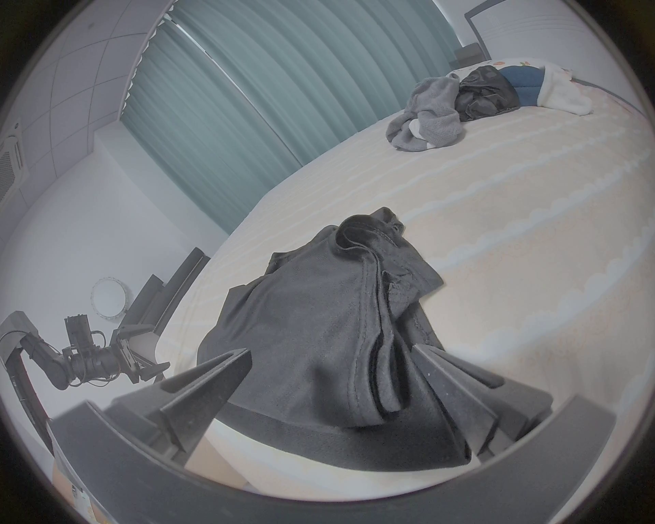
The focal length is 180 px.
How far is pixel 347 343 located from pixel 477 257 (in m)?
0.119

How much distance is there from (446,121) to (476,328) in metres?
0.335

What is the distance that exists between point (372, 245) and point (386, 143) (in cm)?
44.5

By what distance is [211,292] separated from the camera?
1.581 ft

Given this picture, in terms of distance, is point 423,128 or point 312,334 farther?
point 423,128

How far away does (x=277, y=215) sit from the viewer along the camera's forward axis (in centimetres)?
58.0

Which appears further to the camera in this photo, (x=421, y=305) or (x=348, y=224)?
(x=348, y=224)

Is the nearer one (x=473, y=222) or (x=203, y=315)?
(x=473, y=222)

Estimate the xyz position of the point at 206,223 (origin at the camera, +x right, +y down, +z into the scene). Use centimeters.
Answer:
(-172.6, -54.9, 219.5)

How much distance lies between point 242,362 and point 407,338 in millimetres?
100

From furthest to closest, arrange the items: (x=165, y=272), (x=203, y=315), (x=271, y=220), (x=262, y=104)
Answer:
(x=165, y=272), (x=262, y=104), (x=271, y=220), (x=203, y=315)

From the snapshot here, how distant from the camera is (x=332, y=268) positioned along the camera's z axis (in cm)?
17.3

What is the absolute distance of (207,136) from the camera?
1386mm

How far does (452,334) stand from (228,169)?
2254mm

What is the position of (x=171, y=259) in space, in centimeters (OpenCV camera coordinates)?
(-216.3, -4.2, 195.6)

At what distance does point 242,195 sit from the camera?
1922 millimetres

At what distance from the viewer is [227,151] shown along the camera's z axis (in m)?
1.516

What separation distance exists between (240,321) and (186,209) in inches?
104.72

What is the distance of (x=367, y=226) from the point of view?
0.164m

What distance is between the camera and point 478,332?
3.28 inches

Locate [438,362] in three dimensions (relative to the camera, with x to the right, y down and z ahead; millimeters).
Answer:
(52, 46, 67)

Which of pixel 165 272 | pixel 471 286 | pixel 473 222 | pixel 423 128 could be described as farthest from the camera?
pixel 165 272

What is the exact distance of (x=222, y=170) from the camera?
1685 millimetres
